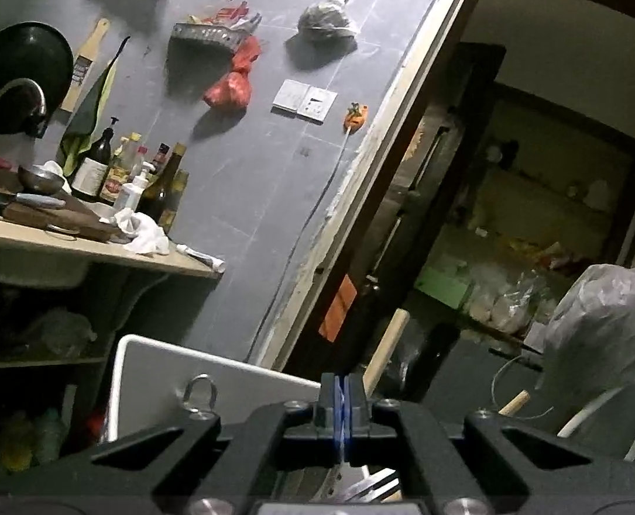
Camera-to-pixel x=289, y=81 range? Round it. 45 inches.
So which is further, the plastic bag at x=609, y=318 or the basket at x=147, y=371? The plastic bag.
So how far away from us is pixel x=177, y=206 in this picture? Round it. 50 inches.
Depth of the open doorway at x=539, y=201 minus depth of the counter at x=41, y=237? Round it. 51 inches.
